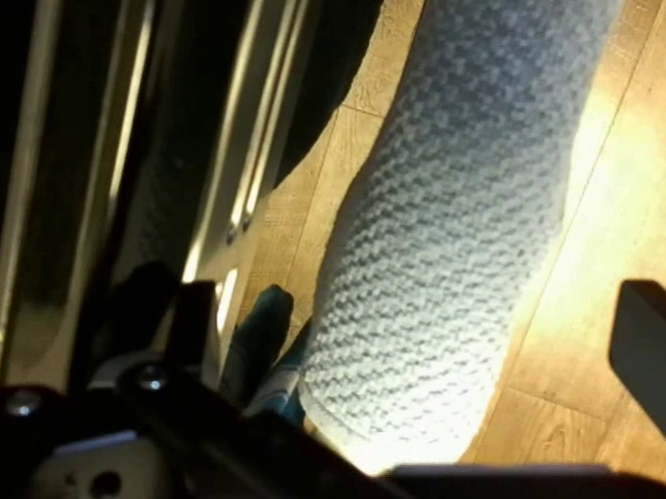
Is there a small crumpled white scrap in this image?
no

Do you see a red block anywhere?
no

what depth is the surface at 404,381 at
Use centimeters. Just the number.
18.6

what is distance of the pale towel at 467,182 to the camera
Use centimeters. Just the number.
16.7

